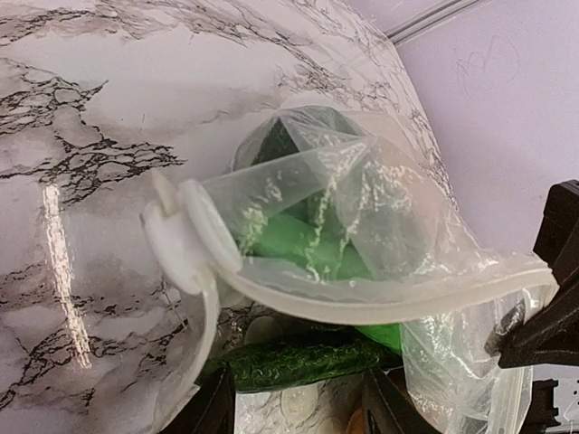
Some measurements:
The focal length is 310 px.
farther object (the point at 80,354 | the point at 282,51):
the point at 282,51
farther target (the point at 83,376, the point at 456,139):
the point at 456,139
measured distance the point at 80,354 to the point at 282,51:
25.8 cm
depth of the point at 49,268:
8.6 cm
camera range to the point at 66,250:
9.3 cm
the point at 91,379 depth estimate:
8.6 cm
